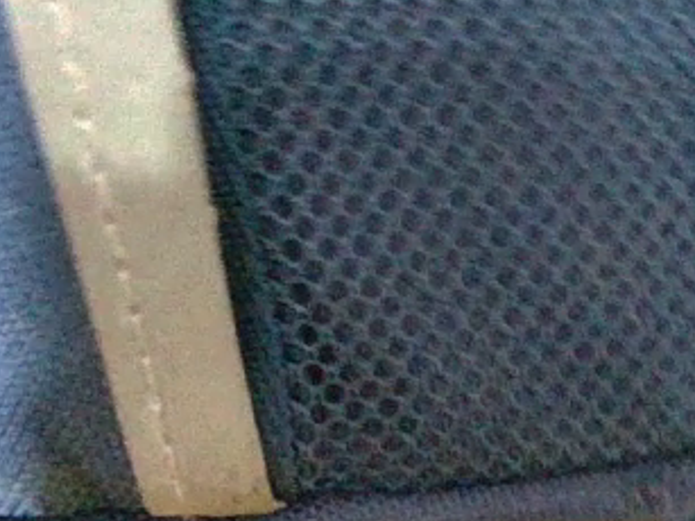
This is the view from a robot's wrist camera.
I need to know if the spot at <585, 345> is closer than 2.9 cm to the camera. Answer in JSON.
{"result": false}
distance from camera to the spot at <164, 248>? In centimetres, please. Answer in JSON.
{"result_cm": 6.7}
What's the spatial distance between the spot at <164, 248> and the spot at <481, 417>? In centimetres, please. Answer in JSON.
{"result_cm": 2.9}
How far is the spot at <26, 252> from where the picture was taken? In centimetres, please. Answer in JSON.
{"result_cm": 6.8}
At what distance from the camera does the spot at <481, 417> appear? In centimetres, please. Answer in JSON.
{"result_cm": 7.3}
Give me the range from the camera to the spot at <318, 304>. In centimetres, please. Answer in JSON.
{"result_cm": 6.9}
